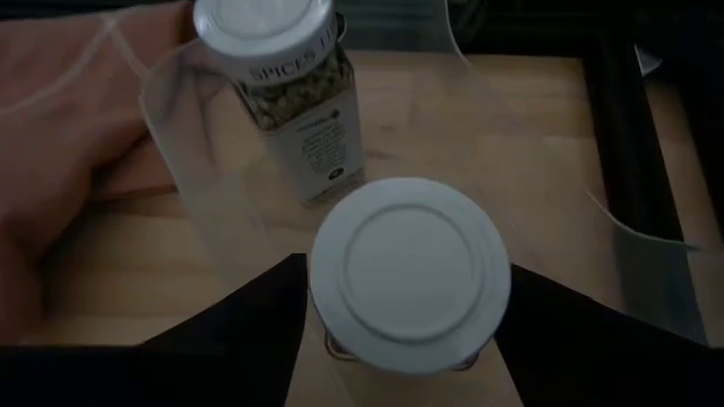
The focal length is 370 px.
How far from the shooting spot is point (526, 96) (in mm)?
236

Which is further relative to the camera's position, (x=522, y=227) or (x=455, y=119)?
(x=455, y=119)

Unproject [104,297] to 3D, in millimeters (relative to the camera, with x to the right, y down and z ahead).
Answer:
(-140, 50, 196)

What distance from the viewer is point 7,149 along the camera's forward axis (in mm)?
214

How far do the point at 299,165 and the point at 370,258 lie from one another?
0.093 meters

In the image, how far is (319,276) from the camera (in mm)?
86

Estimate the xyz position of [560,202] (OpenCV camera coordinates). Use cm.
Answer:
(11.0, -0.1, 20.6)

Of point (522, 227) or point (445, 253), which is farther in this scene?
point (522, 227)

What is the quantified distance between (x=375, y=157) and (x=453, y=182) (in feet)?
0.159

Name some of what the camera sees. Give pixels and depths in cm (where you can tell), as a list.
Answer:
- clear container (170, 109)
- white-capped jar (407, 268): 8.5 cm

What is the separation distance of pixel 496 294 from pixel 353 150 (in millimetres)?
117

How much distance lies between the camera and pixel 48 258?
206mm

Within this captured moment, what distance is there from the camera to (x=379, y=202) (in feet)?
0.297

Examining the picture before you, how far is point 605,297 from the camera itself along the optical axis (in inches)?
7.28

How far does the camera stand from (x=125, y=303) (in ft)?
0.639

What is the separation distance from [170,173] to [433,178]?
15.6 cm

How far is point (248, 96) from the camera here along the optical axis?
13.2 centimetres

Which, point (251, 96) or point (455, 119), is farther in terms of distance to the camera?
point (455, 119)
